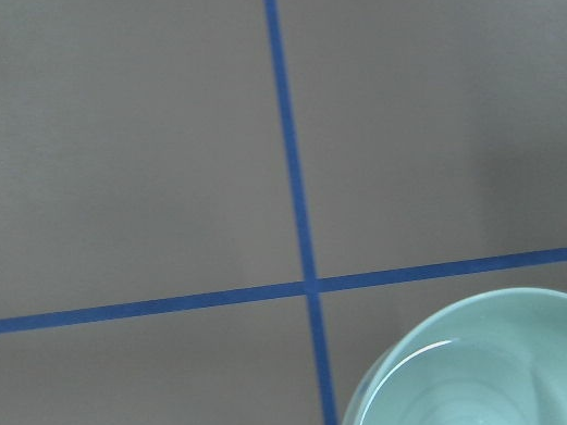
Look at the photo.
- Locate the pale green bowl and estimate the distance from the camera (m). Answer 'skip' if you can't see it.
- (x=502, y=386), 0.22 m
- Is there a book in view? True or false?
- False.
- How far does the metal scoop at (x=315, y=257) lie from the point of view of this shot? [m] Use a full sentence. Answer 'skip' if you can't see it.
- skip
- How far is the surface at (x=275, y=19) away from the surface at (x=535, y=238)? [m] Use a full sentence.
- In the real scene, the surface at (x=275, y=19) and the surface at (x=535, y=238) are separated by 0.22 m, point to point.
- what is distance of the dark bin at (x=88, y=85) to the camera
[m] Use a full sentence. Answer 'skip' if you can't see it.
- skip
